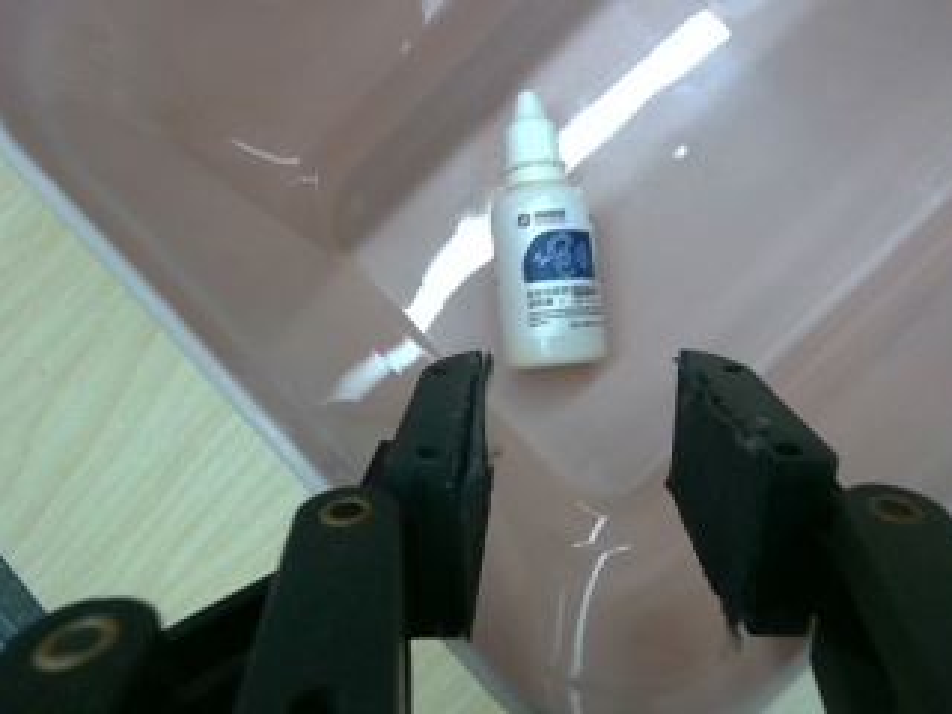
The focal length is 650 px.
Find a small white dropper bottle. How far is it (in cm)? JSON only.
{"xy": [539, 215], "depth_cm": 18.4}
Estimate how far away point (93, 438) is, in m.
0.23
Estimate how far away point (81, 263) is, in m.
0.23
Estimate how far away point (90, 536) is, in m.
0.23
